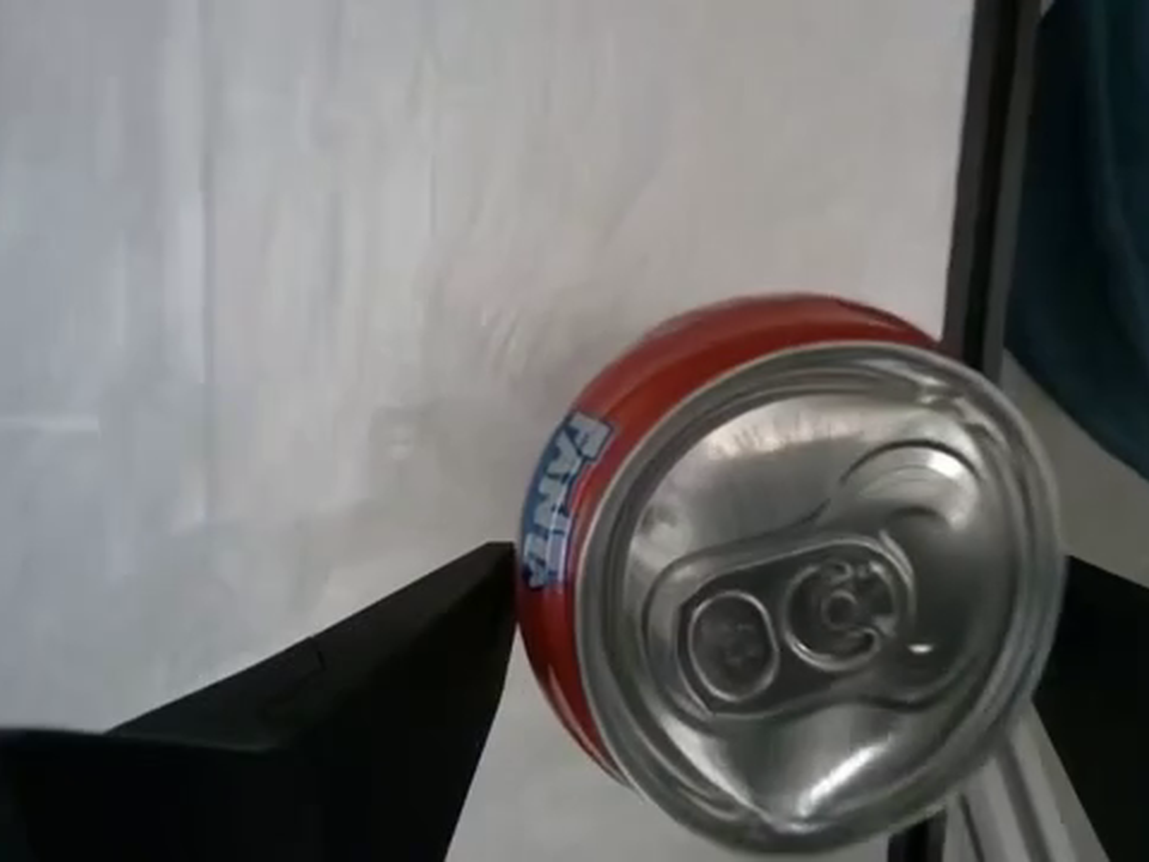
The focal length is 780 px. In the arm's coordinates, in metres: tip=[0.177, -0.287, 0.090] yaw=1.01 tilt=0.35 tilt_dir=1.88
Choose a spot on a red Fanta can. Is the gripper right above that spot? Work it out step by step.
Red Fanta can: at (786, 597)
Where the gripper would land: (756, 573)
Error right in the picture ≈ -0.006 m (measured in the arm's xy plane; from this camera angle, the point appears right of the landing spot)
Error up in the picture ≈ 0.004 m
Picture right, in the arm's axes = (cos(yaw), sin(yaw)) = (cos(1.01), sin(1.01)) = (0.532, 0.847)
Picture up, in the arm's axes = (-sin(yaw), cos(yaw)) = (-0.847, 0.532)
Move = error right · picture right + error up · picture up = -0.006 · (0.532, 0.847) + 0.004 · (-0.847, 0.532) = (-0.007, -0.003) m
New position = tip + move = (0.177, -0.287) + (-0.007, -0.003) = (0.170, -0.290) m
Length of the move = √((-0.007)² + (-0.003)²) = 0.008 m
Lined up (within 0.02 m)? 0.008 < 0.02, so yes
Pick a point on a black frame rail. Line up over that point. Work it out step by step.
Black frame rail: at (994, 195)
Where the gripper would land: (756, 573)
Error right in the picture ≈ 0.095 m
Error up in the picture ≈ 0.076 m
Picture right, in the arm's axes = (cos(yaw), sin(yaw)) = (cos(1.01), sin(1.01)) = (0.532, 0.847)
Picture up, in the arm's axes = (-sin(yaw), cos(yaw)) = (-0.847, 0.532)
Move = error right · picture right + error up · picture up = 0.095 · (0.532, 0.847) + 0.076 · (-0.847, 0.532) = (-0.014, 0.121) m
New position = tip + move = (0.177, -0.287) + (-0.014, 0.121) = (0.163, -0.166) m
Length of the move = √((-0.014)² + 0.121²) = 0.122 m
Lined up already (within 0.02 m)? 0.122 ≥ 0.02, so no
